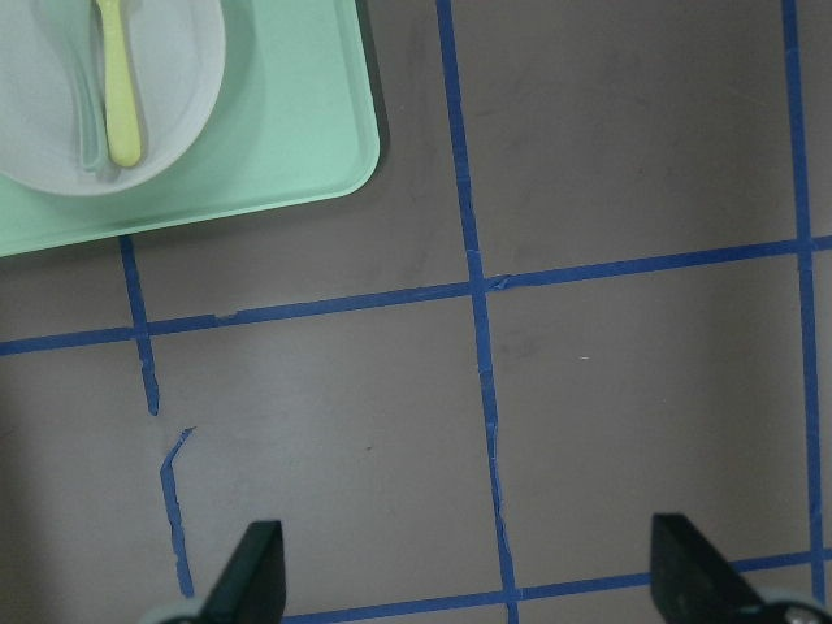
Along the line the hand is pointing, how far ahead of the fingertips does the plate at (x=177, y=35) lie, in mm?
Around 268 millimetres forward.
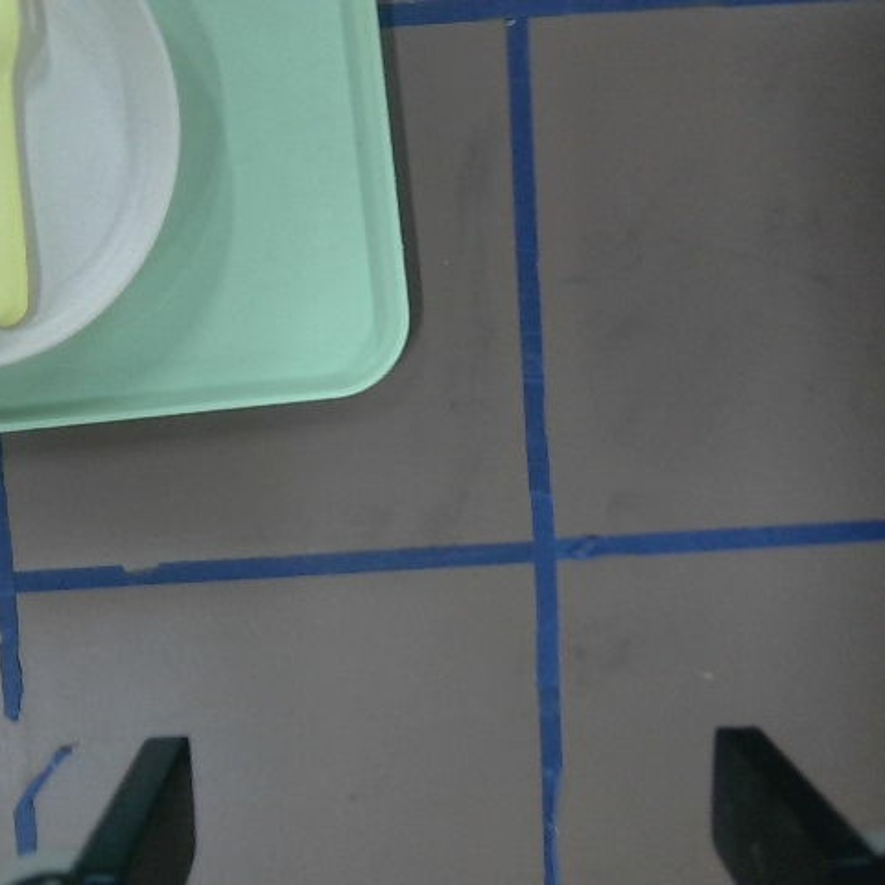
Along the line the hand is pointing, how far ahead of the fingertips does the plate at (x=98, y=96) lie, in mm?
Around 224 millimetres forward.
